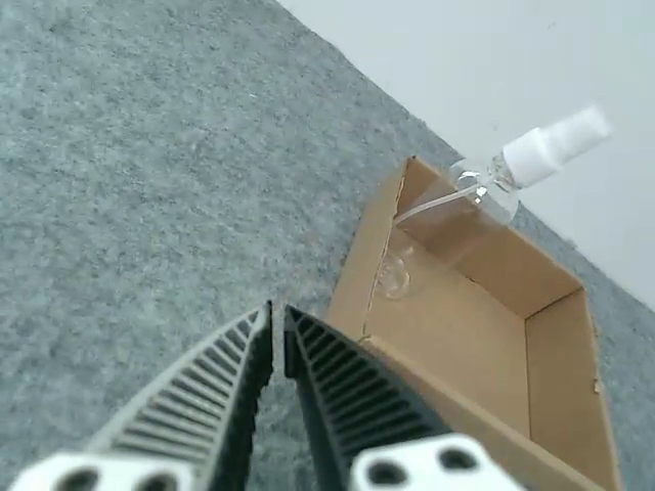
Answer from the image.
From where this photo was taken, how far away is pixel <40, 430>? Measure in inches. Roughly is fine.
~7 inches.

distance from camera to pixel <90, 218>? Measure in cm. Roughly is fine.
~24 centimeters.

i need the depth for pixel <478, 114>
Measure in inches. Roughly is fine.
~20 inches.

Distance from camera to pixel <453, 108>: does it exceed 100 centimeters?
No.

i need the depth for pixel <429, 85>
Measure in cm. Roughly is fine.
~50 centimeters.

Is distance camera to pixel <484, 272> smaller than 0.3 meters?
No.

